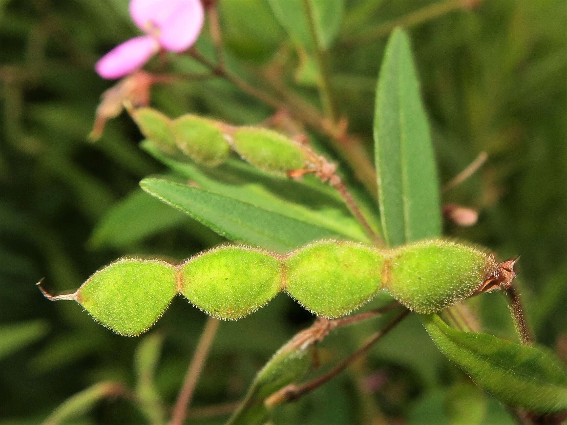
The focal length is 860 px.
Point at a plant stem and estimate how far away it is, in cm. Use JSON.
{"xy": [309, 120], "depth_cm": 7.8}
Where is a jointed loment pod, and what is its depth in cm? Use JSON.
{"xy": [291, 274], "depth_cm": 4.9}
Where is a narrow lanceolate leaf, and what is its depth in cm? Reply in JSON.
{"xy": [271, 193], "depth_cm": 6.3}
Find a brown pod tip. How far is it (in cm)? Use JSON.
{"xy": [55, 297], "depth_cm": 4.9}
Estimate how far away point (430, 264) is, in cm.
4.7
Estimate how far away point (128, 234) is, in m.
0.083
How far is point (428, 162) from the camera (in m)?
0.063
